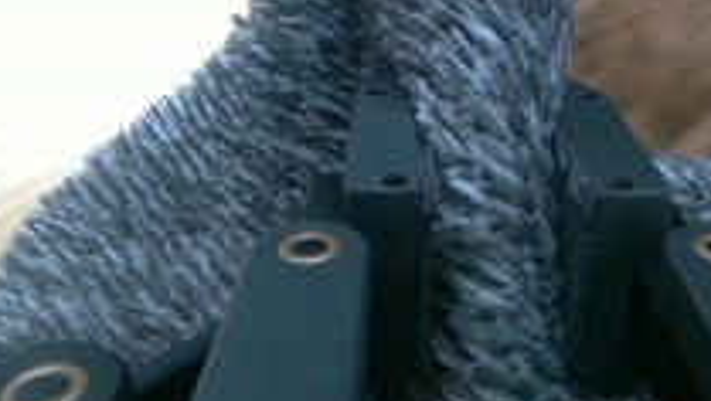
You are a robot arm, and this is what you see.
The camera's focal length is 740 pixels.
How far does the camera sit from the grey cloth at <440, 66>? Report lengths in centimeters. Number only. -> 9.6
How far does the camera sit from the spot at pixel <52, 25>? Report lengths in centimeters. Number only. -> 34.1
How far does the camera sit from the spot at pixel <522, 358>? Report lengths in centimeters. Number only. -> 8.6
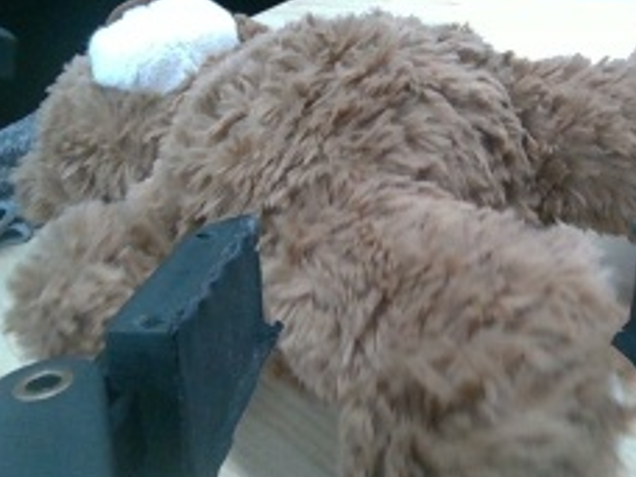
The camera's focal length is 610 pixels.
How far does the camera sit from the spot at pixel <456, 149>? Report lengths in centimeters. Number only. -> 18.5
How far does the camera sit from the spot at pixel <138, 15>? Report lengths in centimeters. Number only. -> 28.0
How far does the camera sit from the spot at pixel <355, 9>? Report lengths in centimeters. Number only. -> 61.9
